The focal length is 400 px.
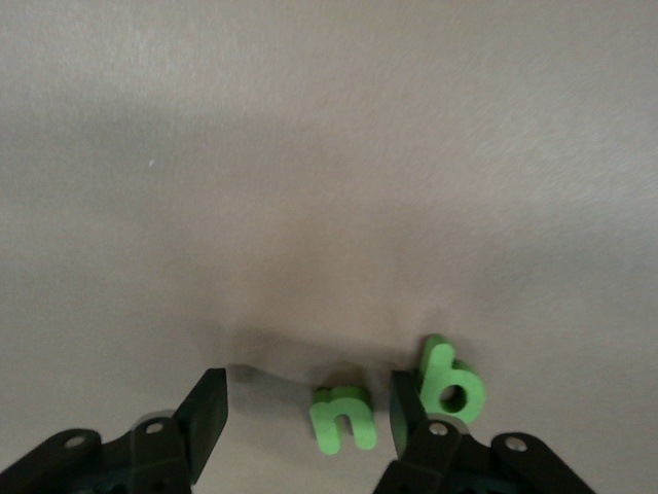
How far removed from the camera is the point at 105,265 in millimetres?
149

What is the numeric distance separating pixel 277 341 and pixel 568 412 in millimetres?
116

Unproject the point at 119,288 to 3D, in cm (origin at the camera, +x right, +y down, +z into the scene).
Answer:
(-8.1, 1.4, 15.1)

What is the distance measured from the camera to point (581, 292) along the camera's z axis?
0.142m

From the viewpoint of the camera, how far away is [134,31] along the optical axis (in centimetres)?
13.1

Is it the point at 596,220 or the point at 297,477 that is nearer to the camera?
the point at 596,220

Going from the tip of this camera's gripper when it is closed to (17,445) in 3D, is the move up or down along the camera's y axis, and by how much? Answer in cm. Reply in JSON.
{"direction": "down", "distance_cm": 2.0}

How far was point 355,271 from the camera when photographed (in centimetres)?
14.5

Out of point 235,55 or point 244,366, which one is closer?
point 235,55

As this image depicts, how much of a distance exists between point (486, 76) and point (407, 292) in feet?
0.253

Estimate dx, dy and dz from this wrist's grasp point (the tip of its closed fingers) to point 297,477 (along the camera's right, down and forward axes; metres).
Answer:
(-0.004, 0.032, 0.001)

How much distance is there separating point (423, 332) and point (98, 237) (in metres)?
0.126

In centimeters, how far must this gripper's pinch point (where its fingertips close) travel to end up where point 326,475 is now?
3.2

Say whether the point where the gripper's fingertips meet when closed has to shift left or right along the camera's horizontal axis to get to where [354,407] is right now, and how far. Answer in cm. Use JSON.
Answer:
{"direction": "right", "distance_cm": 1.9}

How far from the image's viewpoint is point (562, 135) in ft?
0.430

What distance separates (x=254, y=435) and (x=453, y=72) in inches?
6.10

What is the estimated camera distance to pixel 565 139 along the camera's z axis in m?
0.131

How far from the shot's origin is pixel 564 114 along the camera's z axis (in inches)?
5.10

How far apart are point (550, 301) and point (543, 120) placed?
0.207ft

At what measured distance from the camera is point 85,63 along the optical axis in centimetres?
13.4

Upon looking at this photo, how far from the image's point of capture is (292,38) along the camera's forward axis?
0.422 feet

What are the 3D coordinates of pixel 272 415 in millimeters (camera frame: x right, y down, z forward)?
(-24, 66, 160)

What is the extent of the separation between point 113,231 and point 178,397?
7.1 cm

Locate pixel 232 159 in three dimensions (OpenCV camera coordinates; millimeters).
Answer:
(-35, -32, 138)
